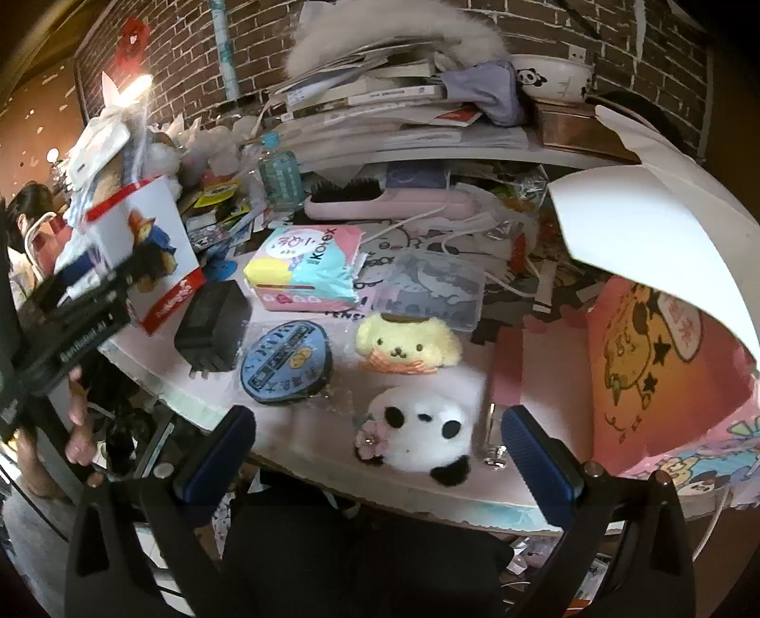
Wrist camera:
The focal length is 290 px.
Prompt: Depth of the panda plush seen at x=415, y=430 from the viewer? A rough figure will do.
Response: Around 14 centimeters.

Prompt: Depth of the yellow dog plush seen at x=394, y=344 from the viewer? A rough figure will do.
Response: Around 18 centimeters.

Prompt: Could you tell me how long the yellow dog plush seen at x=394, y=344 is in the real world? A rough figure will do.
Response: Estimated 7 centimeters.

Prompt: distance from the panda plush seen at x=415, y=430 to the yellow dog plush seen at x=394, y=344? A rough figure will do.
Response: Approximately 6 centimeters.

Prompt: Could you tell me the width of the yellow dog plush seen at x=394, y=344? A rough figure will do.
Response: It's about 4 centimeters across.

